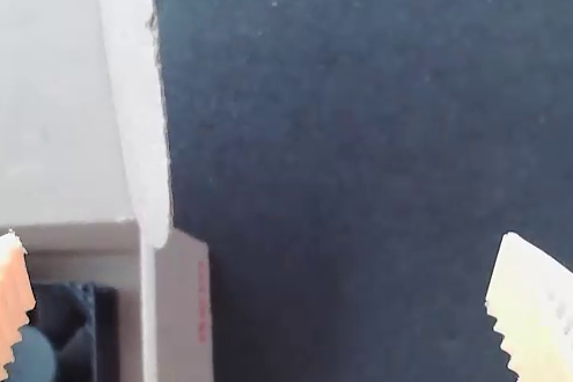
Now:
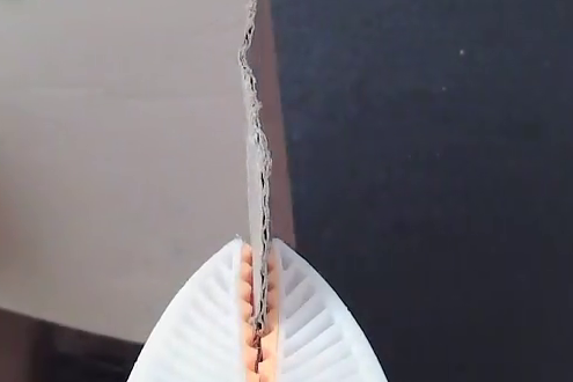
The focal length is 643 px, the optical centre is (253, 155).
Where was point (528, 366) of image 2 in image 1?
[351, 247]
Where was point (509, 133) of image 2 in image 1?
[315, 63]
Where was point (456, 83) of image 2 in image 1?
[270, 31]
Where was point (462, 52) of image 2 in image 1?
[274, 7]
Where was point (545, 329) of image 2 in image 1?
[362, 215]
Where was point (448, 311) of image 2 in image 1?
[275, 206]
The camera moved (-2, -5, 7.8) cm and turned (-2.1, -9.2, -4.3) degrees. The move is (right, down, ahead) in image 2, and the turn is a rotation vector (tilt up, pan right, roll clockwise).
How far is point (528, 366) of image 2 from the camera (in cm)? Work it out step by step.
Same point in image 1: (351, 247)
Lens distortion: too large to triangulate
Depth by eye ≈ 23.8 cm
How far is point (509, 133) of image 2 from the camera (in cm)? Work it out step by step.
Same point in image 1: (315, 63)
Lens distortion: too large to triangulate
Depth by eye ≈ 26.9 cm
